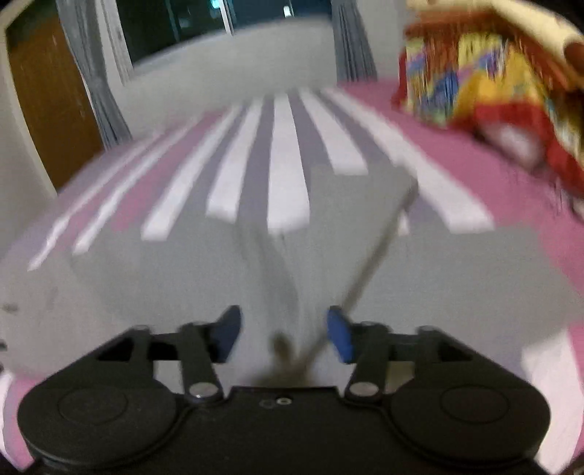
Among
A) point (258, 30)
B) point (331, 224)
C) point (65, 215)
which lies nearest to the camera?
point (331, 224)

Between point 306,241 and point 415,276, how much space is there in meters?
0.116

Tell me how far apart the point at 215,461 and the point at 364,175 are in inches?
14.96

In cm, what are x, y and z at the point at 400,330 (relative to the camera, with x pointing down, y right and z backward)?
(5.9, 8.8, -18.3)

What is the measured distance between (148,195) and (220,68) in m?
1.545

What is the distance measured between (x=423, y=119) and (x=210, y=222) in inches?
20.85

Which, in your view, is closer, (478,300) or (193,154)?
(478,300)

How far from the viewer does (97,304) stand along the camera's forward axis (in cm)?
26.6

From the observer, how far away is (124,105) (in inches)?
60.32

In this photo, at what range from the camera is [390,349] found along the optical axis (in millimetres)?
80

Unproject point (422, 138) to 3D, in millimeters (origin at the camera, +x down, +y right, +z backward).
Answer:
(-221, 271, -444)

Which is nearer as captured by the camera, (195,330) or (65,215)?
(195,330)

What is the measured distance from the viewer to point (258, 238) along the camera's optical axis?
0.298m

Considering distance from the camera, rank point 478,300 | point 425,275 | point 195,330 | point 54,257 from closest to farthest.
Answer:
point 195,330 → point 478,300 → point 425,275 → point 54,257

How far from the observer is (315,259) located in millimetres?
257

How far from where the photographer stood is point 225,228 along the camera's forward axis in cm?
32.7

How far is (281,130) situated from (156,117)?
156.4 centimetres

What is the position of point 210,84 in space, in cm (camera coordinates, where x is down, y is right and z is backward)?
(-115.4, -50.9, -155.8)

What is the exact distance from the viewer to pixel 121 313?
25.0cm

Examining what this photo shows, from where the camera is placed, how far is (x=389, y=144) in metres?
0.435

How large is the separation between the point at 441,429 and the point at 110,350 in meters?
0.096

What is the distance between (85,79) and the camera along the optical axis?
1.228m

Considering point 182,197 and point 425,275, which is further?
point 182,197
